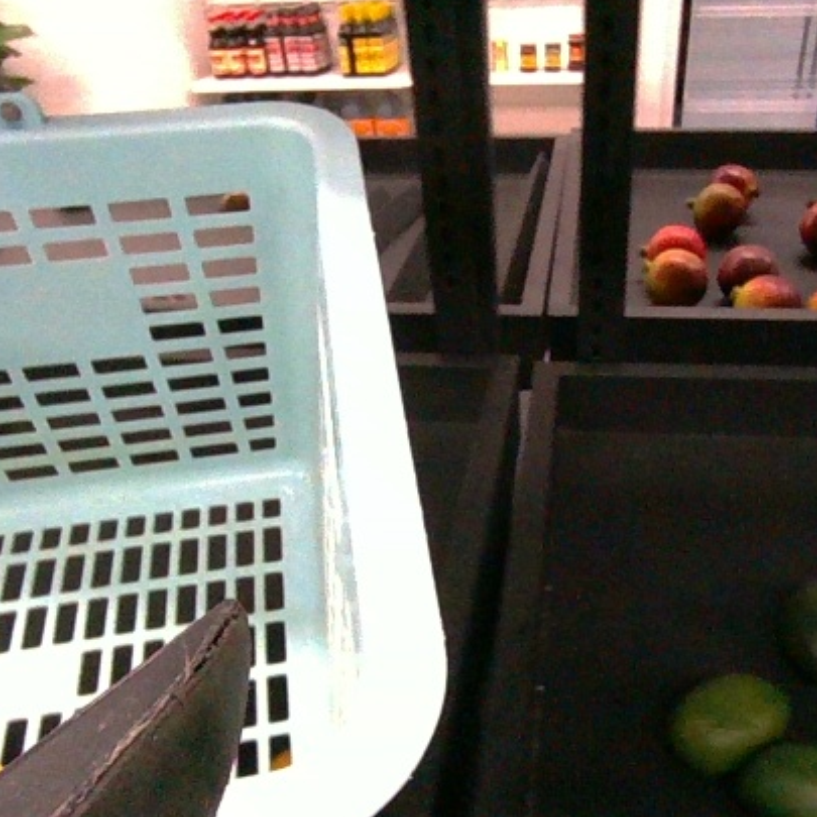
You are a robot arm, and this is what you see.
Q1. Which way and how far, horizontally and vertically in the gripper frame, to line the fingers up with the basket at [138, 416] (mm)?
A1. Left by 207 mm; down by 124 mm.

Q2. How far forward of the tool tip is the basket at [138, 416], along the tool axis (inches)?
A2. About 11.8 in.

